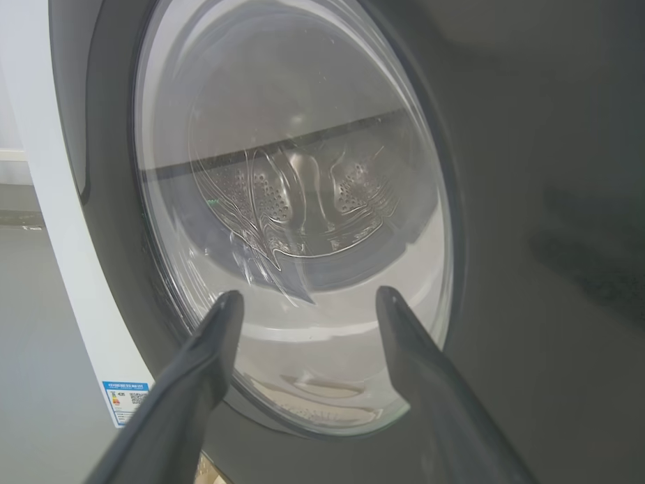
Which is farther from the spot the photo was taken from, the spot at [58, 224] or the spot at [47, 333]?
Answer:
The spot at [47, 333].
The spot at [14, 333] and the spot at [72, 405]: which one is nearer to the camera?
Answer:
The spot at [72, 405].
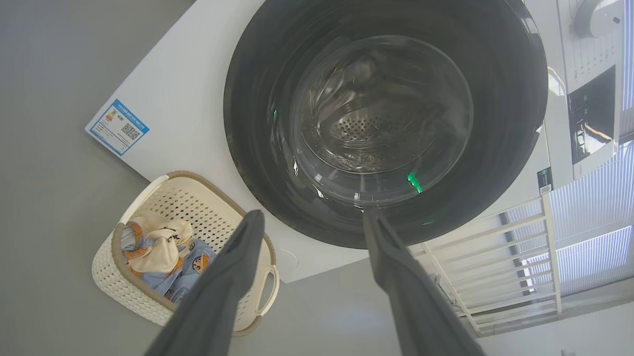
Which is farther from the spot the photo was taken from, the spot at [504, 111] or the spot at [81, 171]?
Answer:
The spot at [81, 171].
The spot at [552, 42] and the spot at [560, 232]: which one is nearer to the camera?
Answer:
The spot at [552, 42].
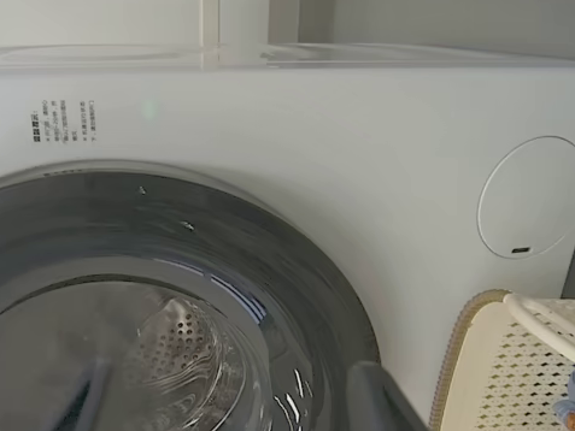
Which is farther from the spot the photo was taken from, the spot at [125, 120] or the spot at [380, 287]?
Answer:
The spot at [380, 287].
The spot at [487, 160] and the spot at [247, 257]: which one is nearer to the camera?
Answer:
The spot at [247, 257].
